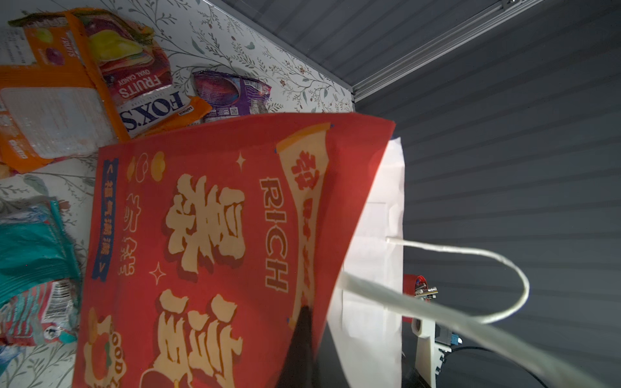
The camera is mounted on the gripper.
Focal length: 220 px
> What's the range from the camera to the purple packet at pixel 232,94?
I'd estimate 360 mm.
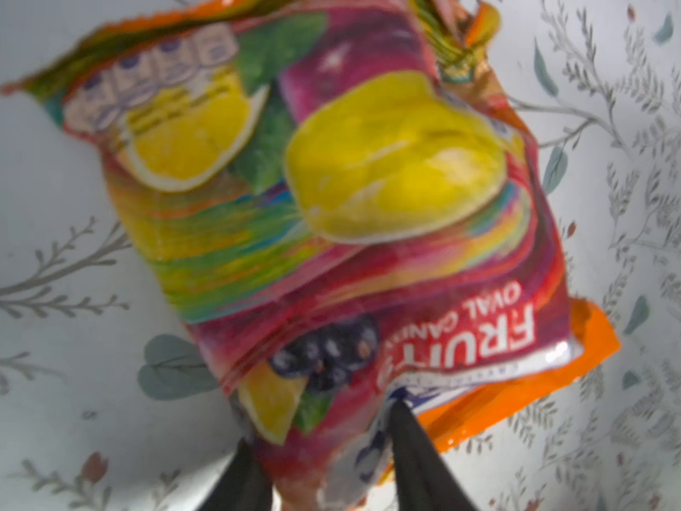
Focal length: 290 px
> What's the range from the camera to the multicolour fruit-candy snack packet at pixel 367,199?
I'd estimate 60 mm.
